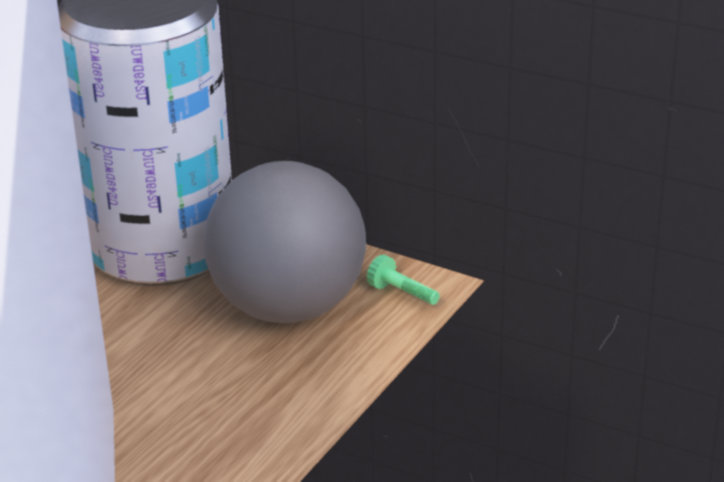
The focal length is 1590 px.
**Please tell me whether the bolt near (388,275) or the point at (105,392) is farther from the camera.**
The bolt near (388,275)

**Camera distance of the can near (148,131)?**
Roughly 644 millimetres

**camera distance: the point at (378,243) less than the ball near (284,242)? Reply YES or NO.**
NO

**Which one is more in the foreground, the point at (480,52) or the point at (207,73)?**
The point at (207,73)

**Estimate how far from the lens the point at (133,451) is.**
Roughly 599 millimetres

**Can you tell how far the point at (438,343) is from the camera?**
Roughly 918 millimetres

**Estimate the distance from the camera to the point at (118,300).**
Roughly 682 millimetres

